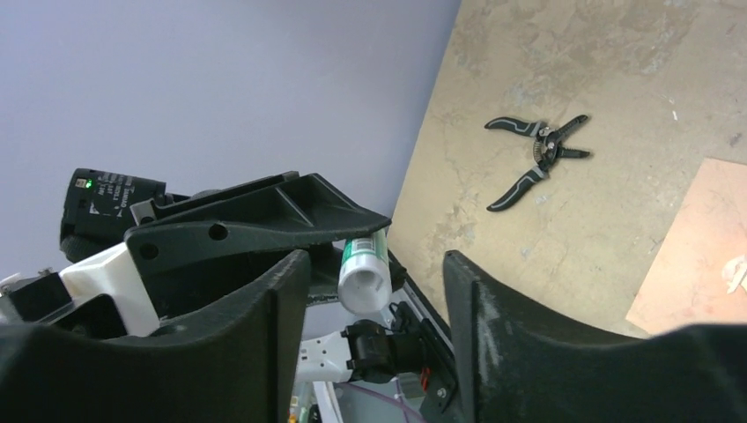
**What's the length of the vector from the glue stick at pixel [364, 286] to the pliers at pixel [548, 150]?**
Around 39.1 cm.

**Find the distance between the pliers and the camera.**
Around 45.7 cm.

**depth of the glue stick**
Around 14.3 cm.

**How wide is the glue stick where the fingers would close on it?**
Around 1.8 cm.

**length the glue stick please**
Around 3.1 cm.

